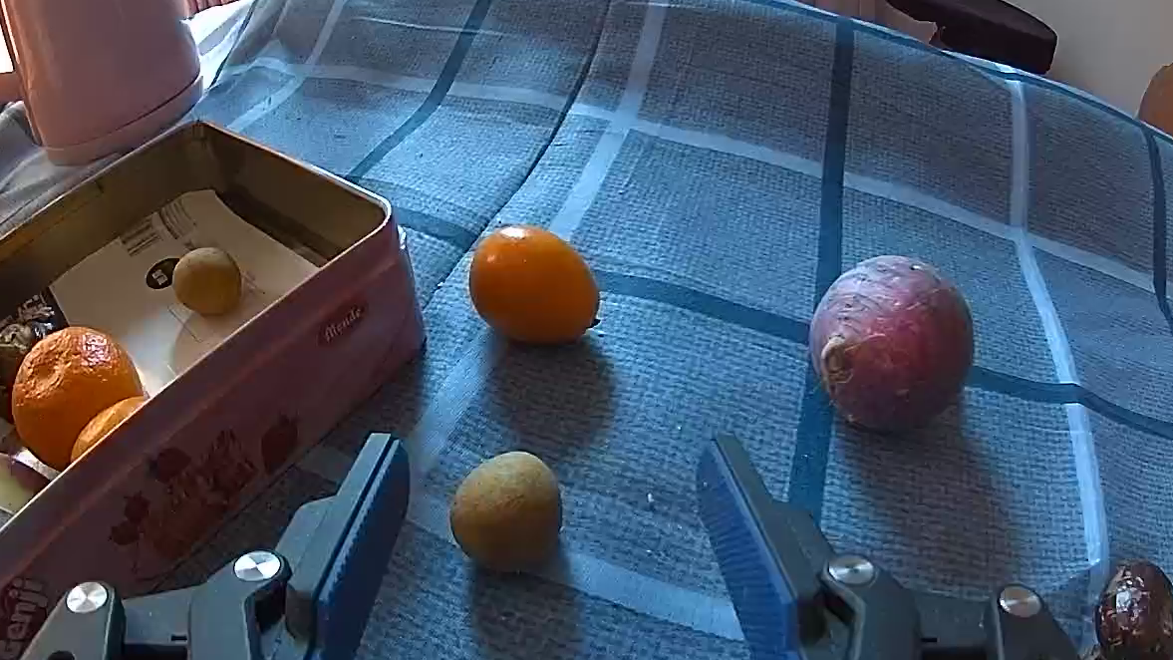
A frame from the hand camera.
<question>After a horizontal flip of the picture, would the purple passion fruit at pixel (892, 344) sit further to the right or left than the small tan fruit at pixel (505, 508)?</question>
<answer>left</answer>
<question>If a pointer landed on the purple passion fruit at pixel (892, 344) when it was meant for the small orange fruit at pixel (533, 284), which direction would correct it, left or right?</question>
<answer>left</answer>
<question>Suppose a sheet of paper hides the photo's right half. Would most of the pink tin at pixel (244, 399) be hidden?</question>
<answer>no</answer>
